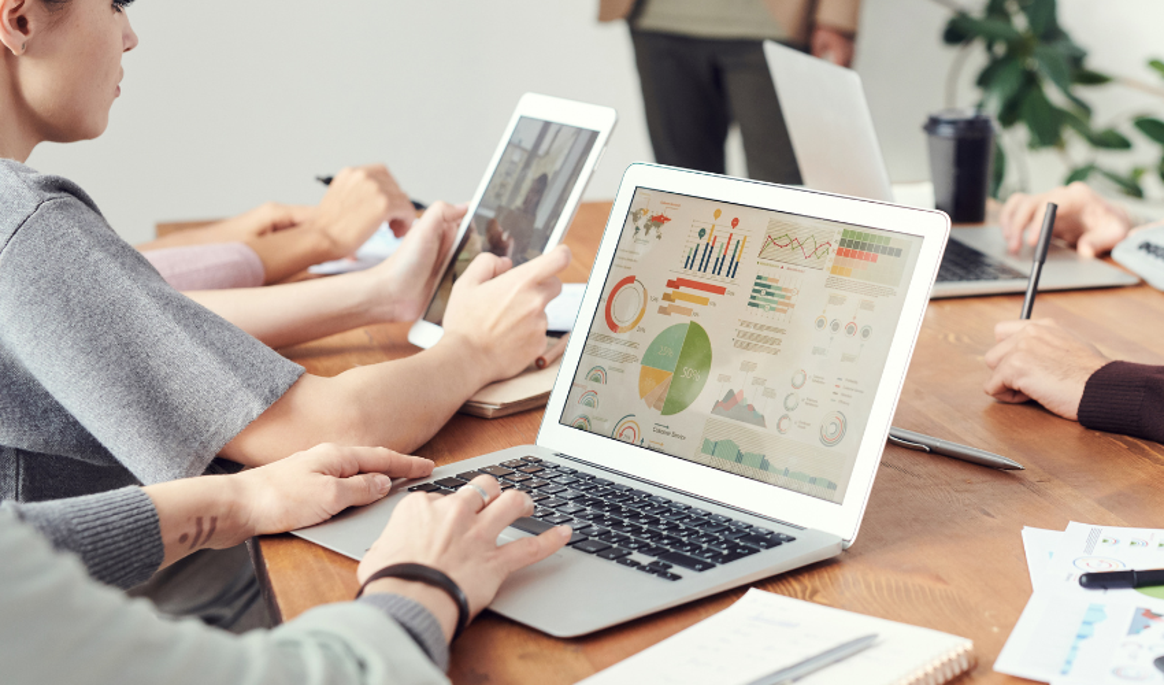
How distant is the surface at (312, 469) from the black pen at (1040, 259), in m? roughly 0.627 metres
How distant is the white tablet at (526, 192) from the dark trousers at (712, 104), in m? roughly 1.332 metres
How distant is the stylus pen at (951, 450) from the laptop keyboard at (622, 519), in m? roughly 0.258 metres
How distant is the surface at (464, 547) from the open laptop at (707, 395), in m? roughly 0.212 metres
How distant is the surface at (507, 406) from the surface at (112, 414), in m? roughly 0.297 metres
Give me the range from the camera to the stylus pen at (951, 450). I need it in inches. It's about 38.9 inches away.
